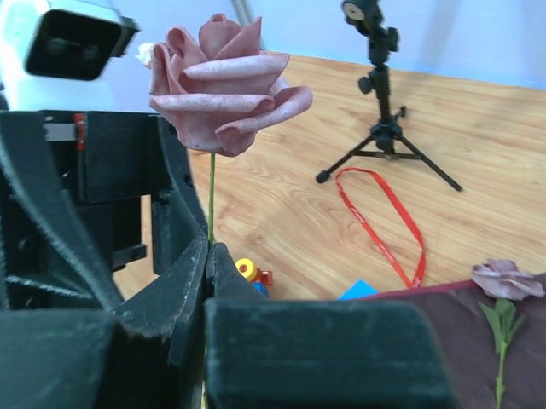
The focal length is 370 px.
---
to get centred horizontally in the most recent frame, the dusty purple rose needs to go left.
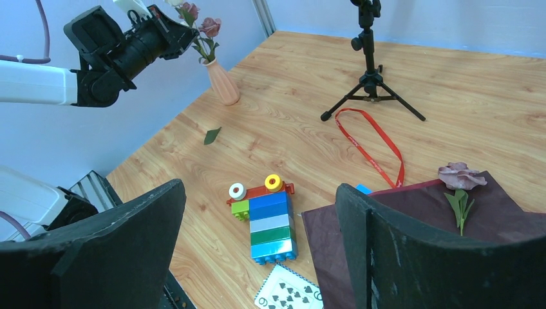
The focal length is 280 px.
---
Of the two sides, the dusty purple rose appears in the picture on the right.
